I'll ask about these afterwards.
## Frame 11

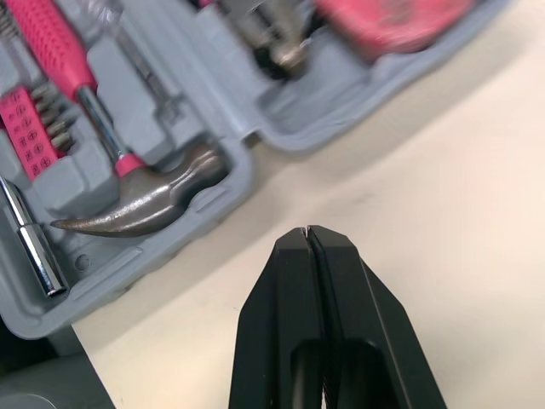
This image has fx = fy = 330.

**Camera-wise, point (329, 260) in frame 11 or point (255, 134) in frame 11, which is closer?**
That's point (329, 260) in frame 11.

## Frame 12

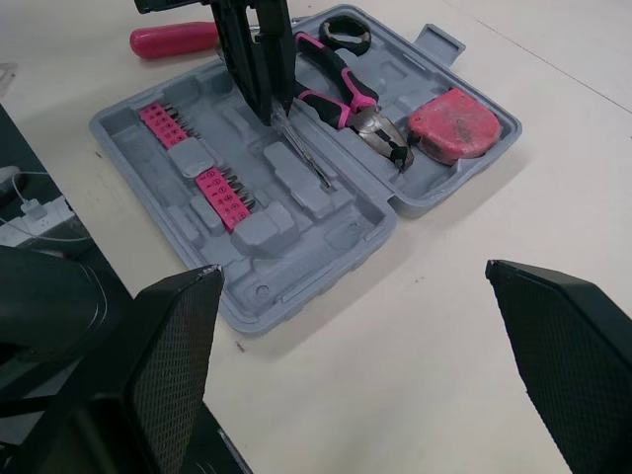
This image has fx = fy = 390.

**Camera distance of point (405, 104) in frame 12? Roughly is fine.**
Depth: 298 mm.

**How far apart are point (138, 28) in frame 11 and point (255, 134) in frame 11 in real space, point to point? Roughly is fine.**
I'd say 77 mm.

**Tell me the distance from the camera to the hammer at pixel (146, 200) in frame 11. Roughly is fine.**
That's 143 mm.

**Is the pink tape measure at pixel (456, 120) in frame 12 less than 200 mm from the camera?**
no

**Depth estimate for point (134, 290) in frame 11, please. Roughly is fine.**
Depth: 155 mm.

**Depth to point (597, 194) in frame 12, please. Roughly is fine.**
About 285 mm.

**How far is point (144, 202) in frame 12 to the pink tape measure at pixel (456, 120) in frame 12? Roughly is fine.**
Somewhere around 223 mm.

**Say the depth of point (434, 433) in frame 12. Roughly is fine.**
I'd say 202 mm.

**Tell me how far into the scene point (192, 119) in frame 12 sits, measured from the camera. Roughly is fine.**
Maybe 291 mm.

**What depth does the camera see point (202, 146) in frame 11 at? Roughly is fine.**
About 145 mm.

